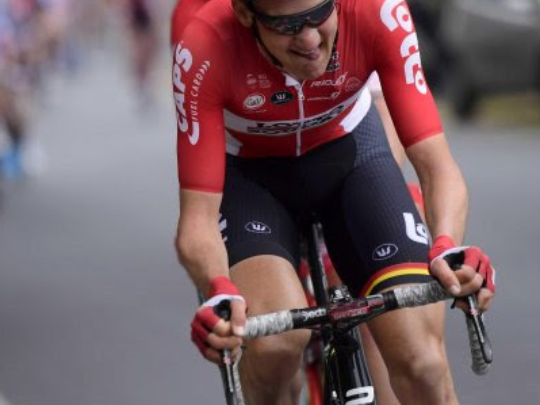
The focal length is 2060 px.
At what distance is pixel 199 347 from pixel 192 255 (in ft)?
1.59

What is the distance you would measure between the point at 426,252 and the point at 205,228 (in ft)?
1.87

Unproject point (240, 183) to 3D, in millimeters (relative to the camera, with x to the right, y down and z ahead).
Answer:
(-81, -51, 5578)

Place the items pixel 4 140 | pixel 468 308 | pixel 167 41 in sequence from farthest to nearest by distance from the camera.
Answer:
1. pixel 167 41
2. pixel 4 140
3. pixel 468 308

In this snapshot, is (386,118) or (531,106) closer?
(386,118)

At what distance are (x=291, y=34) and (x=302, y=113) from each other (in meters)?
0.41

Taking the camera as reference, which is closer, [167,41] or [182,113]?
[182,113]

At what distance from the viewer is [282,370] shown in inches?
208

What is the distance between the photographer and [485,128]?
20.9m

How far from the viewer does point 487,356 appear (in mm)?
4619

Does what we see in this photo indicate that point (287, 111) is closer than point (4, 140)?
Yes

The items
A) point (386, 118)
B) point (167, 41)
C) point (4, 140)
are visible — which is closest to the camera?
point (386, 118)

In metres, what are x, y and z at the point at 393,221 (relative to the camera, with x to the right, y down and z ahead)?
(0.32, 0.05, 5.31)

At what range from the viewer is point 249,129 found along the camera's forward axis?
5.45 metres

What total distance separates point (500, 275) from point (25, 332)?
2592mm

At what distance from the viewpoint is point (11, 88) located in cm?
1974

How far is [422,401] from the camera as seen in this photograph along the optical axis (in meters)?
5.02

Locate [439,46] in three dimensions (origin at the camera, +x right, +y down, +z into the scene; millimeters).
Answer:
(1924, -1771, 23460)

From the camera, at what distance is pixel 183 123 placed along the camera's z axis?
522 cm

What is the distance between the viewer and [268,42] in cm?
505

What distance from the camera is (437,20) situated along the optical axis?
2515 cm

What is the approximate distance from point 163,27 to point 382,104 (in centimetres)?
3924

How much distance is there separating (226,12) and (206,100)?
0.83 feet
